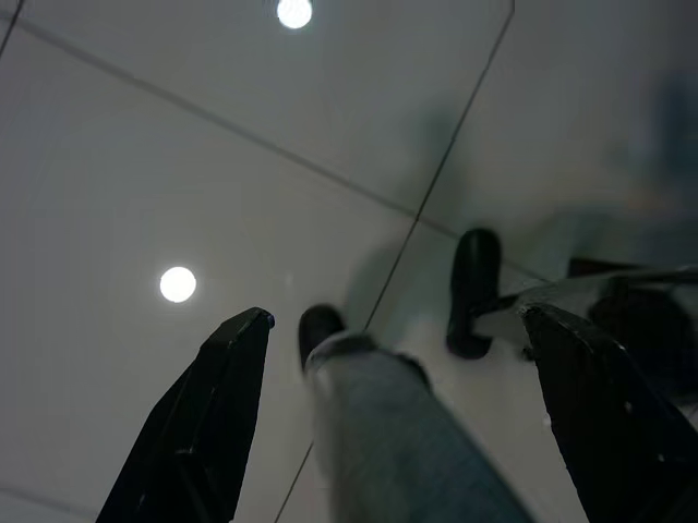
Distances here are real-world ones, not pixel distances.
The distance from the spot at x=478, y=168 to the spot at x=154, y=95 is 44.4 centimetres.
The depth of the spot at x=154, y=95 is 57.0 centimetres.
The camera sees the spot at x=226, y=444 at a depth of 8.0 centimetres.
The distance between the lens and the spot at x=60, y=498 is 59.3 centimetres.
From the lens, the spot at x=442, y=355 is about 64.5 centimetres away.
As the crow flies, the spot at x=623, y=425 to the spot at x=226, y=444 is 6.7 centimetres.
Of the two, the spot at x=623, y=425 and the spot at x=478, y=168, the one nearest the camera is the spot at x=623, y=425.
